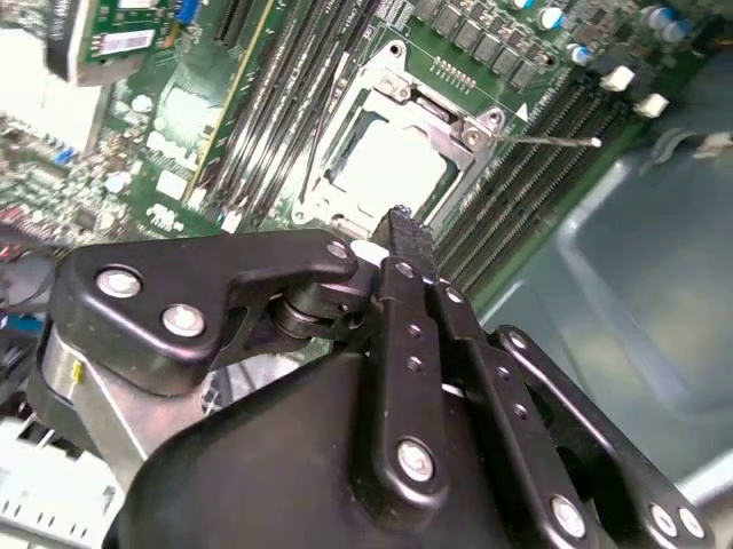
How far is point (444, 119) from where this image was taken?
0.211 metres

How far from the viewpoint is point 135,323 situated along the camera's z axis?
0.214ft

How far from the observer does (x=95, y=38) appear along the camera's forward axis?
14.4 cm

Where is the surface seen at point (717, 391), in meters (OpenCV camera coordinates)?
(0.103, 0.035, 0.131)

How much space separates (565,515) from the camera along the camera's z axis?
0.212ft

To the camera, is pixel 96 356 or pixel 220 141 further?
pixel 220 141

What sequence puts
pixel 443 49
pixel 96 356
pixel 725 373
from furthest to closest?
1. pixel 443 49
2. pixel 725 373
3. pixel 96 356

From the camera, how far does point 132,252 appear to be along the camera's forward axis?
7.7cm

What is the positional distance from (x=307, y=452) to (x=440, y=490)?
19 mm

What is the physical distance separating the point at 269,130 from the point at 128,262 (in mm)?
159

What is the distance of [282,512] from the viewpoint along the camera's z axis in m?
0.055

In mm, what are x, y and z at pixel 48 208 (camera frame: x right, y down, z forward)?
(-176, -35, 250)

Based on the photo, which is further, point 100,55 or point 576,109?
point 576,109

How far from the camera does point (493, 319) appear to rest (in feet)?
0.845

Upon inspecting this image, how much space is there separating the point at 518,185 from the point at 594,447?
0.523 feet

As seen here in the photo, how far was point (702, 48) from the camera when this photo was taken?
0.641 feet

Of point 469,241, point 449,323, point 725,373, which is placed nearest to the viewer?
point 449,323

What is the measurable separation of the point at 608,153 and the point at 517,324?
0.311 feet

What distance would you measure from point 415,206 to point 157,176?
0.136m

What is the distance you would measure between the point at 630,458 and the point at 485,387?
0.035m

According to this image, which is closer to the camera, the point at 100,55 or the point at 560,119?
the point at 100,55

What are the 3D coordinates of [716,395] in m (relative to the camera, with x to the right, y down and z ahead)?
(0.102, 0.036, 0.131)

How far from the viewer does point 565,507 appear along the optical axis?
6.6cm
